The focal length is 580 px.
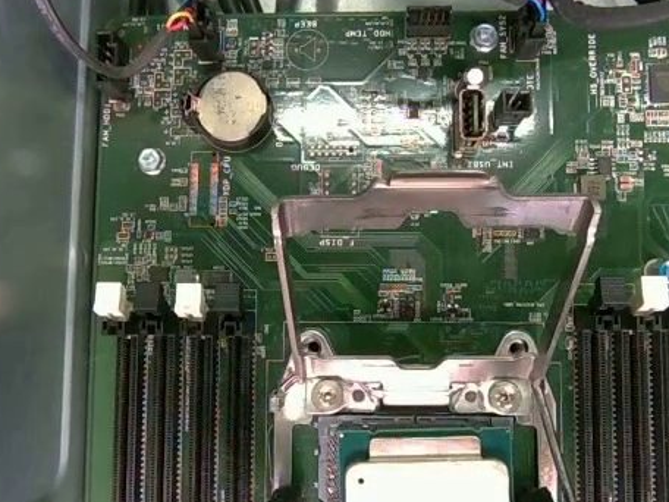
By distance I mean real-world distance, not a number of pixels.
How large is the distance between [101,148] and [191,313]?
0.060 metres

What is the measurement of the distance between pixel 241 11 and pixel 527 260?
116mm

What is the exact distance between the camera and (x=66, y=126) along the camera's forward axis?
0.525 ft

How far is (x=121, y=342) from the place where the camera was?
0.159m

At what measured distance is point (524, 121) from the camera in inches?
6.44

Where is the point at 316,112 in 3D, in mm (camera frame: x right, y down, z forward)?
(-5, -39, 167)

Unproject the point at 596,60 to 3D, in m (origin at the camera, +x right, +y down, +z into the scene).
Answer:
(0.074, -0.054, 0.164)

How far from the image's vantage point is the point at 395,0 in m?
0.185

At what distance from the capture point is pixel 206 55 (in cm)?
16.8

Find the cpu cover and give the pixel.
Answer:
(434,204)

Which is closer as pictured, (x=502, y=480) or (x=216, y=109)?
(x=502, y=480)

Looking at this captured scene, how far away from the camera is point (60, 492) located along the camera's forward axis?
0.493 ft

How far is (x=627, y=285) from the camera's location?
15.5cm

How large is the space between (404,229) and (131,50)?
0.313ft

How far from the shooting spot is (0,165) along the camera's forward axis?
13.2 cm

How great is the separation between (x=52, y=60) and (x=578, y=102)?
0.467ft

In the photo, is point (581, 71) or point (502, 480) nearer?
point (502, 480)

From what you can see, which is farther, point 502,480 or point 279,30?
point 279,30
